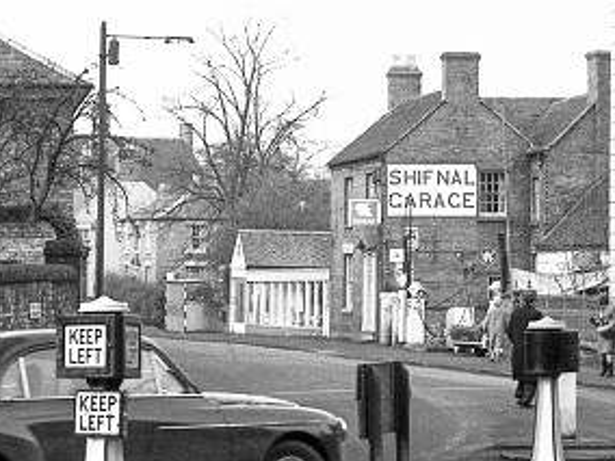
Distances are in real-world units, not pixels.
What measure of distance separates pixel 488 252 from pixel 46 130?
31386 mm

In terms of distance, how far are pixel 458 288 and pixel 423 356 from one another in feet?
54.6

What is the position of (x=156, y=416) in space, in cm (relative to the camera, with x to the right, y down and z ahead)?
(-107, 132, 1588)

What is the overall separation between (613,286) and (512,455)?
28.0 meters

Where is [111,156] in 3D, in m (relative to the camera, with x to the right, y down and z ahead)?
(-4.82, -1.81, 55.13)

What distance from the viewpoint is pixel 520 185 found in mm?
73255

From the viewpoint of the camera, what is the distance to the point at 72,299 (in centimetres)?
3441

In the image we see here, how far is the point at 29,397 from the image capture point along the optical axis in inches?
605

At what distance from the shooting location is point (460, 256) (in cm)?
7235

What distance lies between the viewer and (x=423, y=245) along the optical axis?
72739 mm

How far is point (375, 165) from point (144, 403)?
59.5m

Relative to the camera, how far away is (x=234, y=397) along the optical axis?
54.8 feet

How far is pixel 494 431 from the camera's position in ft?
92.0

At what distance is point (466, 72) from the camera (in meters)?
74.0

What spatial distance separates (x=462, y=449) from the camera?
83.9 ft

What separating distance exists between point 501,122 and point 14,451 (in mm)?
59066

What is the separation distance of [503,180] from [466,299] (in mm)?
6151

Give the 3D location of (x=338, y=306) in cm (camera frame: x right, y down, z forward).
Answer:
(111, 268, 7926)
